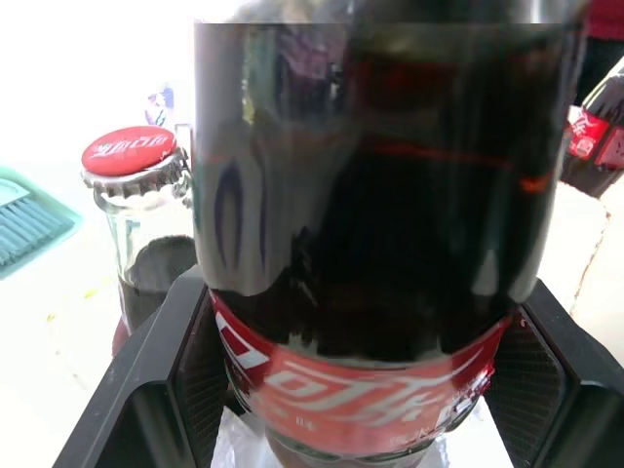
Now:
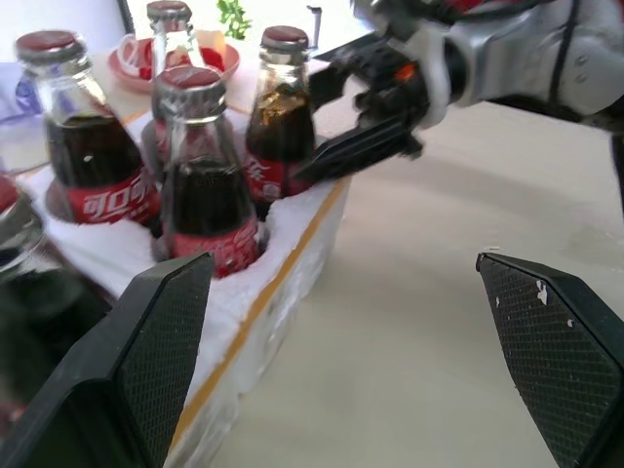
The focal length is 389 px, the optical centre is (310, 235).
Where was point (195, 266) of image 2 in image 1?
on the gripper
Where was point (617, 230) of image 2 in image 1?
out of view
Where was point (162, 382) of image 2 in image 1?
on the gripper
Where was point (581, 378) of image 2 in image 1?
on the gripper
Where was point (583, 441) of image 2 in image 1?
on the gripper
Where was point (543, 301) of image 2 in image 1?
on the gripper
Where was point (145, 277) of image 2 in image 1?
on the gripper
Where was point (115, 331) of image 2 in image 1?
on the gripper
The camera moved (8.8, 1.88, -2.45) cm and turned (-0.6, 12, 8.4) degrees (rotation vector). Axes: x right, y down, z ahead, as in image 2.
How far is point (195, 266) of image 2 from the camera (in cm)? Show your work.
Match in image 1: it moves with the camera, so can't triangulate
Estimated depth ≈ 8.9 cm
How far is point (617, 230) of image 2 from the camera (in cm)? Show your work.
Match in image 1: out of view, so can't triangulate
Estimated depth ≈ 39.1 cm
